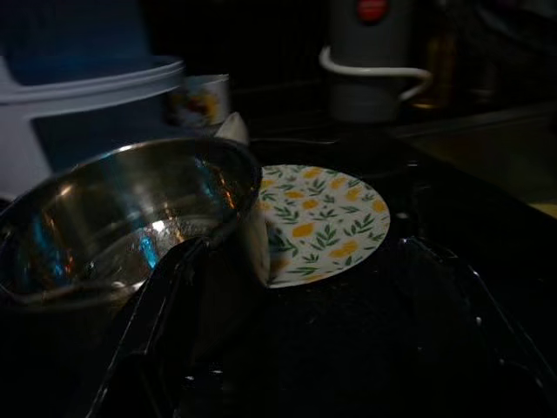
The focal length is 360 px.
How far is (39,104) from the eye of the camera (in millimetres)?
299

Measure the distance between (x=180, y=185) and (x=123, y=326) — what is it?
0.199 meters

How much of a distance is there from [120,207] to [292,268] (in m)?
0.130

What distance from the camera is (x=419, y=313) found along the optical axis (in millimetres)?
93

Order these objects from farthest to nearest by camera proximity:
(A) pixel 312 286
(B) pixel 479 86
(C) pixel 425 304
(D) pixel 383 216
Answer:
(B) pixel 479 86 > (D) pixel 383 216 > (A) pixel 312 286 > (C) pixel 425 304

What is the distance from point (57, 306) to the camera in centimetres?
13.7

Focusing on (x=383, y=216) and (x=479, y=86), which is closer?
(x=383, y=216)

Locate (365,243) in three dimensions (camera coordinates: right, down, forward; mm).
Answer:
(61, 27, 262)

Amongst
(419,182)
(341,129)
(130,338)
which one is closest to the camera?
(130,338)

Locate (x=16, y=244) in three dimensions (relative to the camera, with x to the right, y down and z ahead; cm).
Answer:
(-14.7, 2.0, 19.4)

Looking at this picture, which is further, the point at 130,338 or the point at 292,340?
the point at 292,340

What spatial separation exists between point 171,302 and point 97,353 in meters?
0.016

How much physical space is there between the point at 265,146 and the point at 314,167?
113mm

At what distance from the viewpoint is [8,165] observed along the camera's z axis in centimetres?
32.5

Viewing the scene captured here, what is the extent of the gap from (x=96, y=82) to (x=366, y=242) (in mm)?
273

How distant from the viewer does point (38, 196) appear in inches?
8.58

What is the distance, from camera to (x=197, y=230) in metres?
0.255

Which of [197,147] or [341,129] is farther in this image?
[341,129]

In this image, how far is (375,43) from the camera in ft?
1.539

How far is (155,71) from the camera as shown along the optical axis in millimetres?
352

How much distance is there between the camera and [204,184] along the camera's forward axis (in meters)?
0.253

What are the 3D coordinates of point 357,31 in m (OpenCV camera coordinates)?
(0.099, -0.233, 0.467)
